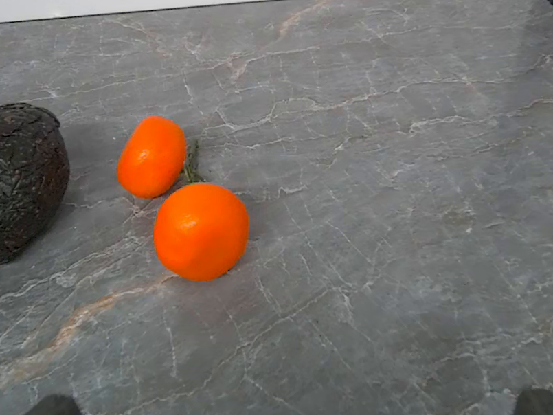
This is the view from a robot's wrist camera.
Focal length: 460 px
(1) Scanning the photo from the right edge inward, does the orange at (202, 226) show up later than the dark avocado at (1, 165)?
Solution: no
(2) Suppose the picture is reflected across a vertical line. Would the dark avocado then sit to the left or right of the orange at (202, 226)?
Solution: right
